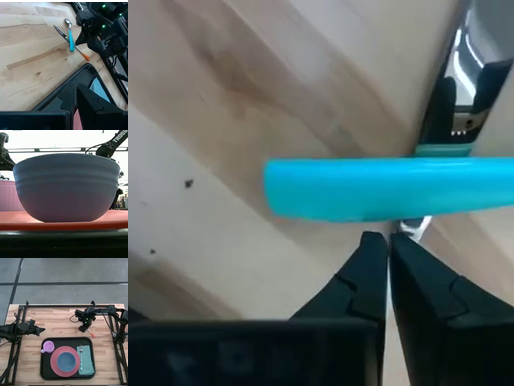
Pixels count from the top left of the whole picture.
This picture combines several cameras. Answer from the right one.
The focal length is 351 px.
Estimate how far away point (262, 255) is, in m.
0.131
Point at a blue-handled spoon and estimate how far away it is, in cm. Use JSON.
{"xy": [449, 189], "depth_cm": 9.8}
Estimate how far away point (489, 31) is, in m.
0.094
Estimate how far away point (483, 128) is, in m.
0.107
